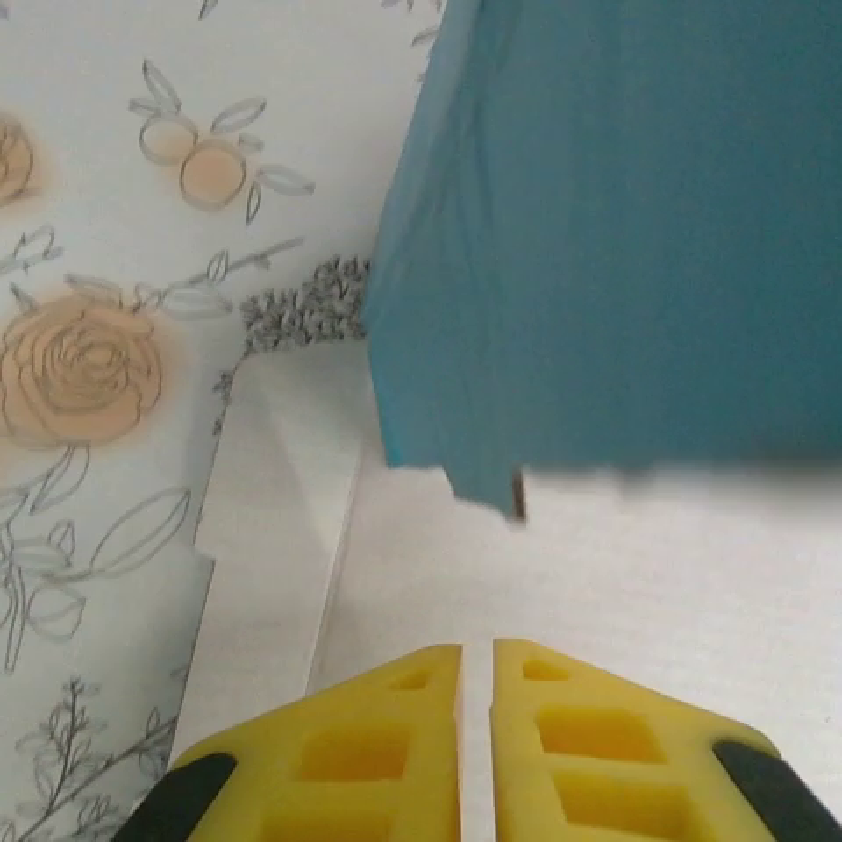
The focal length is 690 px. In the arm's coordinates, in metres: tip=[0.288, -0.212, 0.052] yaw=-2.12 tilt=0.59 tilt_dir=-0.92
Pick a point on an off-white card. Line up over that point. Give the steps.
Off-white card: pixel (685, 597)
Spot straight below the gripper: (427, 620)
Gap right in the picture: about 0.055 m
Gap up in the picture: about 0.002 m
Picture right, in the arm's axes = (cos(yaw), sin(yaw)) = (cos(-2.12), sin(-2.12)) = (-0.522, -0.853)
Picture up, in the arm's axes = (-sin(yaw), cos(yaw)) = (0.853, -0.522)
Move = gap right * picture right + gap up * picture up = 0.055 * (-0.522, -0.853) + 0.002 * (0.853, -0.522) = (-0.027, -0.048) m
New position = tip + move = (0.288, -0.212) + (-0.027, -0.048) = (0.261, -0.260) m
Distance to move = sqrt((-0.027)^2 + (-0.048)^2) = 0.055 m
Already lined up (within 0.02 m)? 0.055 >= 0.02, so no
